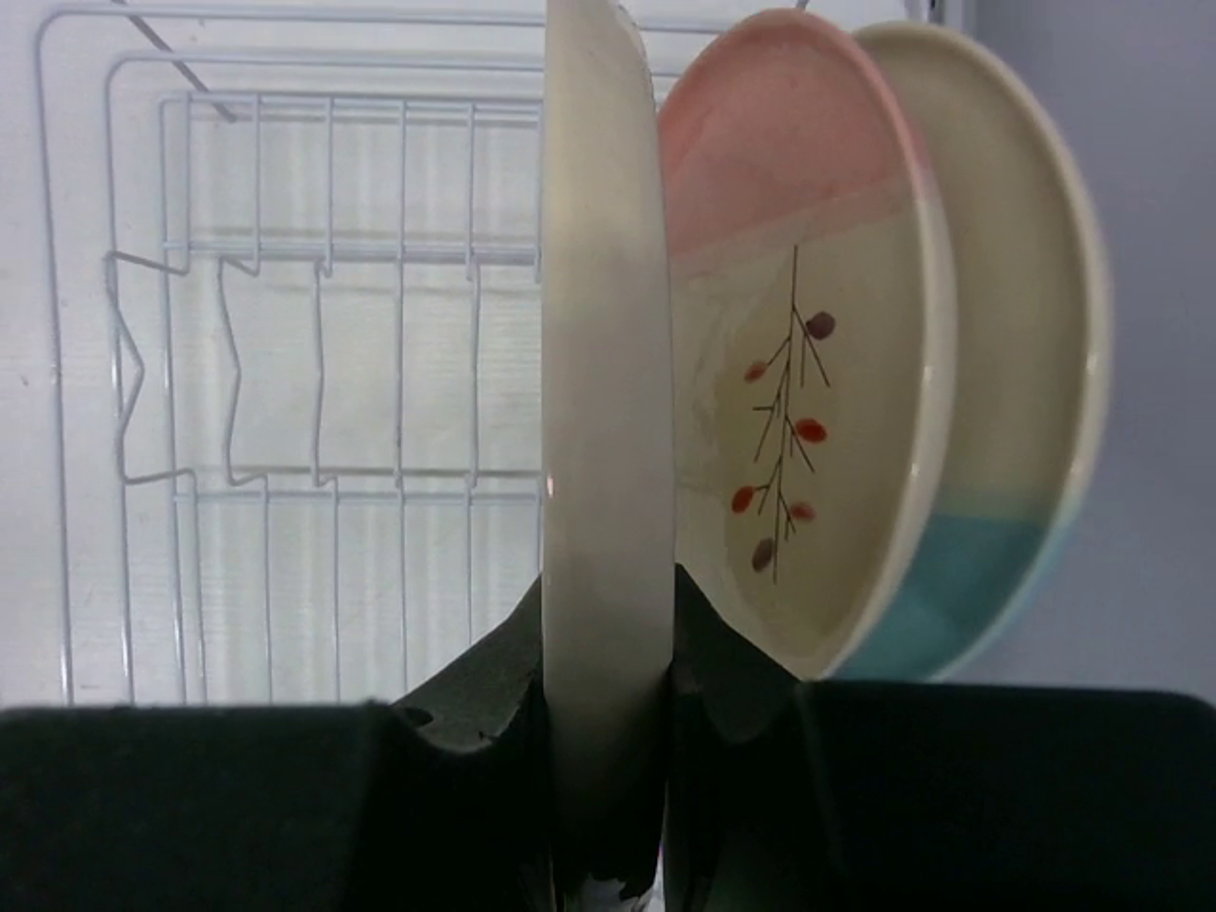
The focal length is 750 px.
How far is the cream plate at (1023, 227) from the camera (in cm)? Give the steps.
Real size ≈ 14.5 cm
Opposite edges: (974, 648), (987, 52)
Size in pixels = √((987 − 974)² + (648 − 52)²) = 596 px
Distance = focal length × real size ÷ size in pixels = 750 × 14.5 ÷ 596 = 18.2 cm
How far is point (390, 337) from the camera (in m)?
0.345
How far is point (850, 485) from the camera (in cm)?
17.4
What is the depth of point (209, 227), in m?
0.338
